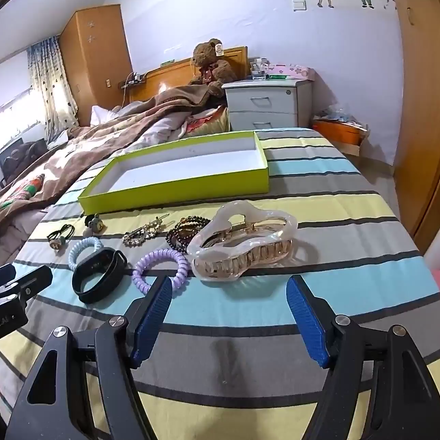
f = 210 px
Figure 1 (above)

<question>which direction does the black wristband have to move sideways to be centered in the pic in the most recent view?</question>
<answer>right</answer>
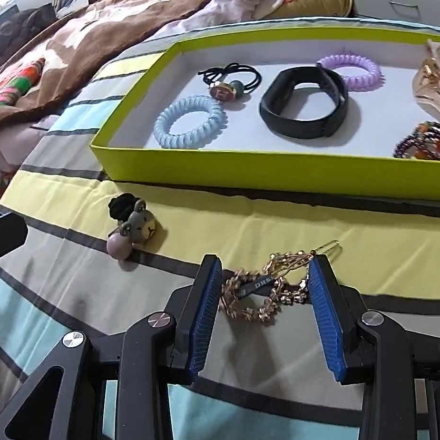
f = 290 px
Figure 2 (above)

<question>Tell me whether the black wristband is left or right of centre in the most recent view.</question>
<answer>right</answer>
